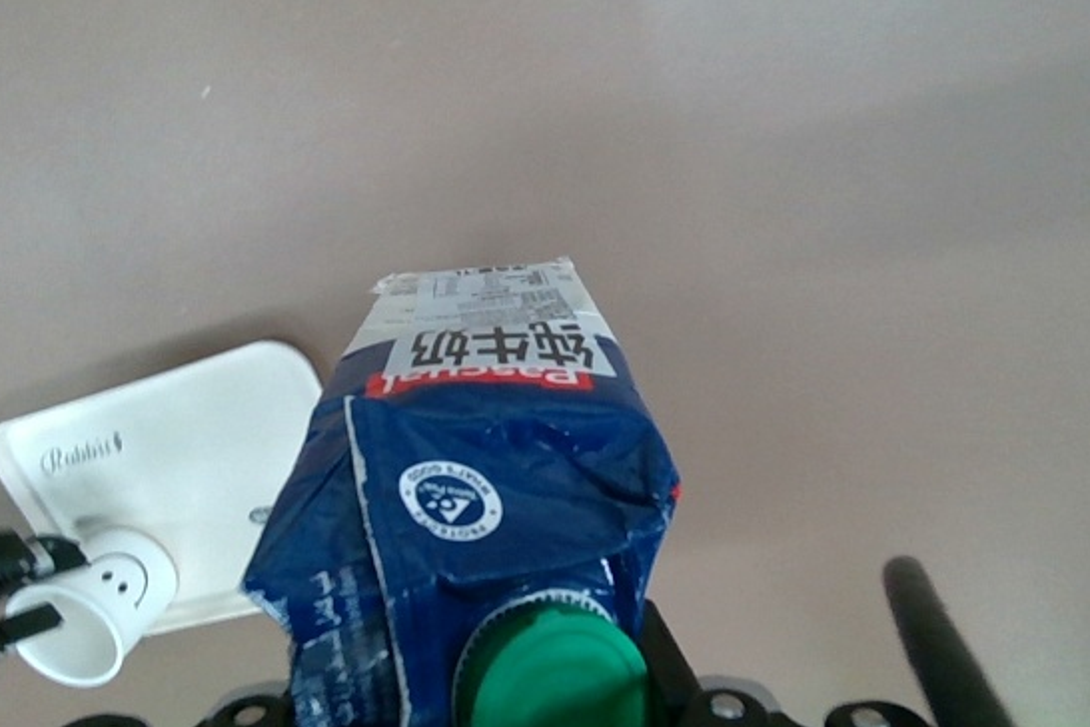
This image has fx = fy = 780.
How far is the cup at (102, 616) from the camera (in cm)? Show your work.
Real span ≈ 7.6 cm
Edge pixels: (69, 572), (129, 652)
Span in the image = √((129 − 69)² + (652 − 572)²) = 100 px
Depth = focal length × real span ÷ span in the image = 780 × 7.6 ÷ 100 = 59.3 cm
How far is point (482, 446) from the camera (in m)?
0.14
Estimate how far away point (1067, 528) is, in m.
0.54
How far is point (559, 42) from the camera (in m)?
0.47
